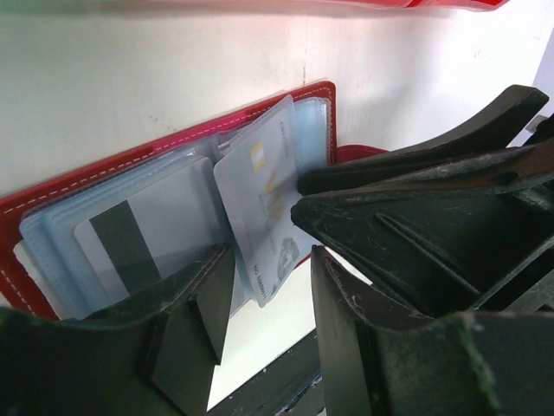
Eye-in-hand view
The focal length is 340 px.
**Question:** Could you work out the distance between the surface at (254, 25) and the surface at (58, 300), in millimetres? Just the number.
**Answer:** 123

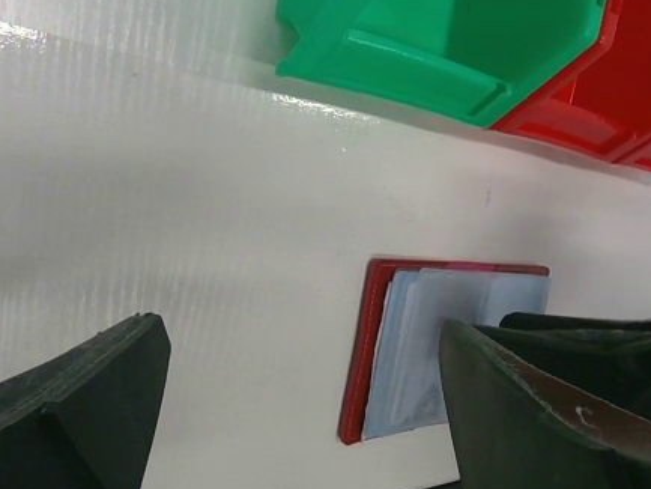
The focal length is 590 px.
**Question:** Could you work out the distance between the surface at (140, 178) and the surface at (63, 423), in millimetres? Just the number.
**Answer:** 150

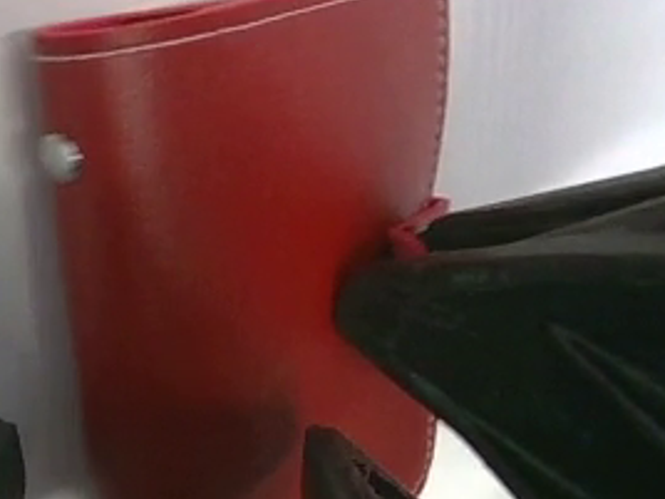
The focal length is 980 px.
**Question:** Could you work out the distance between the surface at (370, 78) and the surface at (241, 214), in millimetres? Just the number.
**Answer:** 32

